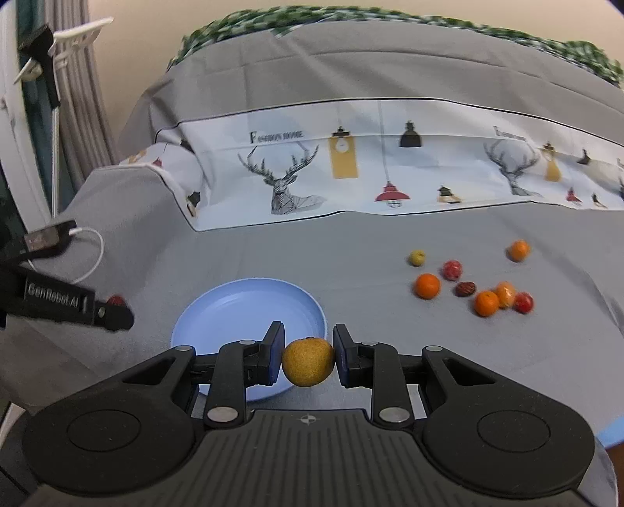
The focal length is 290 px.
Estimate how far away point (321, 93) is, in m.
0.608
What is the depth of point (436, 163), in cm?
64.9
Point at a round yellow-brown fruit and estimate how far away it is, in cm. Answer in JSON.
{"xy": [306, 358], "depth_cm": 11.9}
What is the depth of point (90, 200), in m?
0.393
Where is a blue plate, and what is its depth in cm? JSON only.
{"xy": [239, 309], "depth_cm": 40.8}
